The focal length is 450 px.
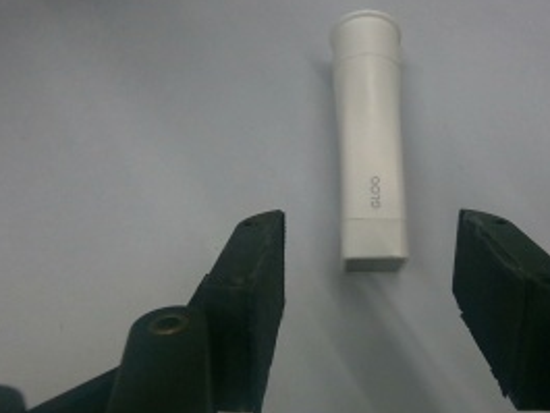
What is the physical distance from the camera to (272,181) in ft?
0.53

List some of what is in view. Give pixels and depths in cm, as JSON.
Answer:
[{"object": "cap", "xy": [374, 239], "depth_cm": 12.5}]

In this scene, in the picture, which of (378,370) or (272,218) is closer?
(272,218)

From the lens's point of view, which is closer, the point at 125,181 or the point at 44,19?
the point at 125,181

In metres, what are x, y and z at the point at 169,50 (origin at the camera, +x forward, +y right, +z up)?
(0.191, -0.042, 0.063)

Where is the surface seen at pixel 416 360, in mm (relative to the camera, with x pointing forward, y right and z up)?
(130, 42, -46)

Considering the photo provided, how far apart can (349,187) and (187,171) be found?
63 mm

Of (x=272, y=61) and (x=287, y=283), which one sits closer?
(x=287, y=283)

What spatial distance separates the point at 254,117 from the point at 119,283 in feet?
0.25

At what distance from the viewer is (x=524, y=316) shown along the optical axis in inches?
2.63

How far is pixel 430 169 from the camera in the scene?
154 mm

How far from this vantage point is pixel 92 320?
0.15 metres

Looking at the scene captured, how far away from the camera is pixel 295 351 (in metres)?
0.14

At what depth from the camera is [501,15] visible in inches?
7.03

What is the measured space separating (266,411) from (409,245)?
68 mm

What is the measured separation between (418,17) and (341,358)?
0.458 feet

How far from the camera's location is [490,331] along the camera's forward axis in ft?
0.25

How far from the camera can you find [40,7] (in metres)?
0.21
